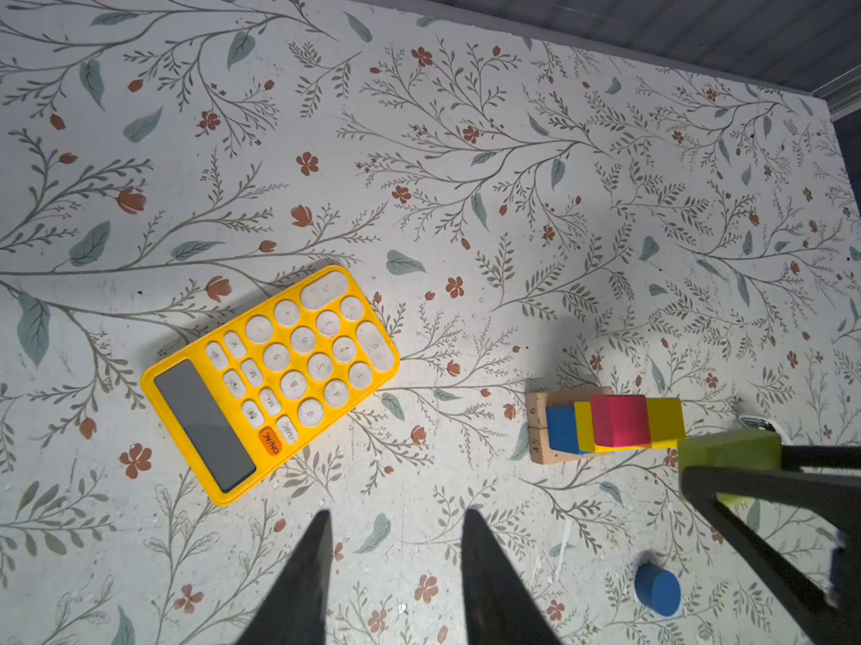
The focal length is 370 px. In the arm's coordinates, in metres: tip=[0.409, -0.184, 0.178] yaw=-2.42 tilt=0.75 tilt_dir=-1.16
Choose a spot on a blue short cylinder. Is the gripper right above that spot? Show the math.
Blue short cylinder: at (658, 591)
Going straight down, the gripper lands at: (324, 462)
Gap right in the image: about 0.258 m
Gap up in the image: about -0.096 m
Image right, in the arm's axes = (cos(yaw), sin(yaw)) = (cos(-2.42), sin(-2.42)) = (-0.751, -0.661)
Image up, in the arm's axes = (-sin(yaw), cos(yaw)) = (0.661, -0.751)
Move = gap right * image right + gap up * image up = 0.258 * (-0.751, -0.661) + (-0.096) * (0.661, -0.751) = (-0.257, -0.098) m
New position = tip + move = (0.409, -0.184) + (-0.257, -0.098) = (0.152, -0.282) m
Distance to move = sqrt((-0.257)^2 + (-0.098)^2) = 0.275 m
Lined up (within 0.02 m)? 0.275 >= 0.02, so no
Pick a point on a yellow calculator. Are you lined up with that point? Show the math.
Yellow calculator: at (253, 389)
Going straight down, the gripper lands at: (324, 462)
Gap right in the image: about -0.047 m
Gap up in the image: about 0.042 m
Image right, in the arm's axes = (cos(yaw), sin(yaw)) = (cos(-2.42), sin(-2.42)) = (-0.751, -0.661)
Image up, in the arm's axes = (-sin(yaw), cos(yaw)) = (0.661, -0.751)
Move = gap right * image right + gap up * image up = -0.047 * (-0.751, -0.661) + 0.042 * (0.661, -0.751) = (0.063, 0.000) m
New position = tip + move = (0.409, -0.184) + (0.063, 0.000) = (0.472, -0.184) m
Distance to move = sqrt(0.063^2 + 0.000^2) = 0.063 m
Lined up (within 0.02 m)? 0.063 >= 0.02, so no
